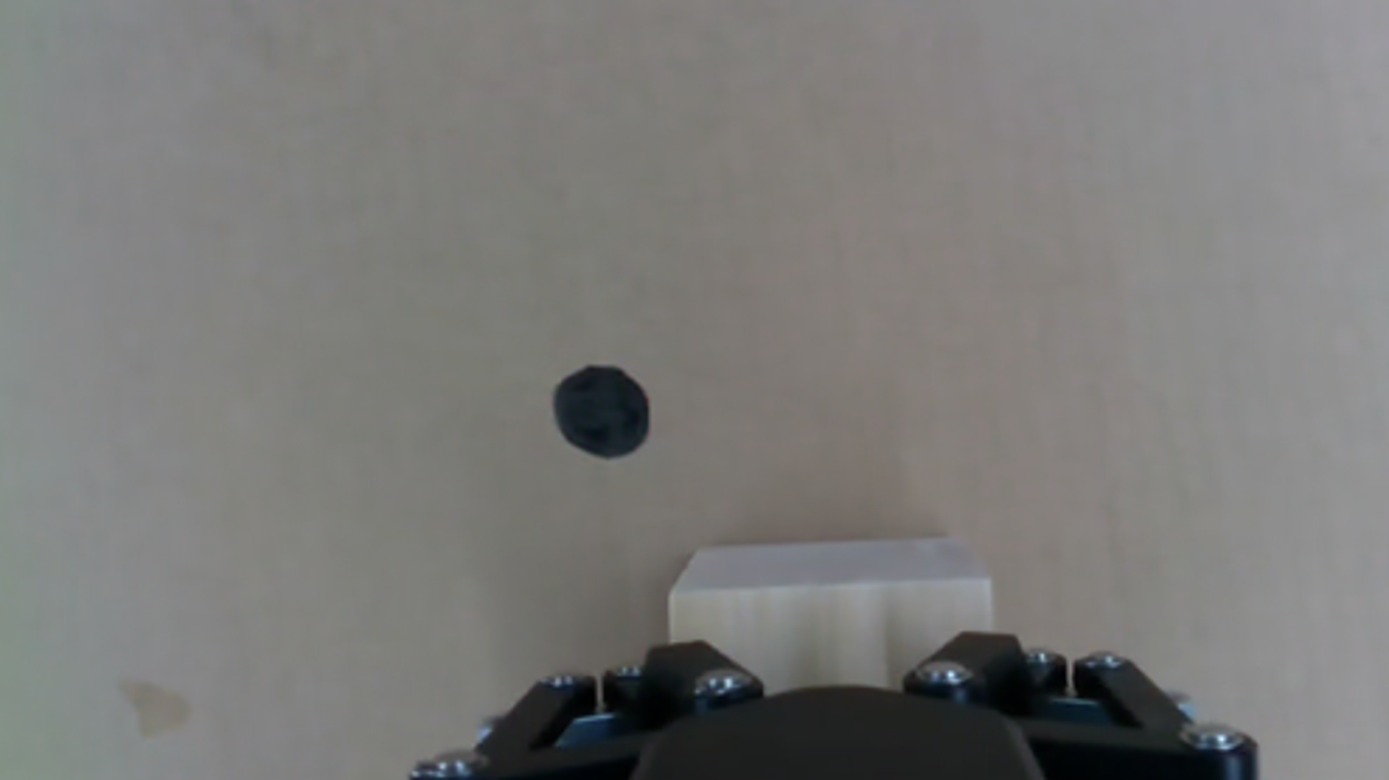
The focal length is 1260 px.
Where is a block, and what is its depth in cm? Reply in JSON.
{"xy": [826, 613], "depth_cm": 20.8}
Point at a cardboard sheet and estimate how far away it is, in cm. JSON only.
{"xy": [977, 133], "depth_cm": 29.7}
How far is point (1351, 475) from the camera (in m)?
0.294
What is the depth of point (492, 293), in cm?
29.6
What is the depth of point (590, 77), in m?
0.298
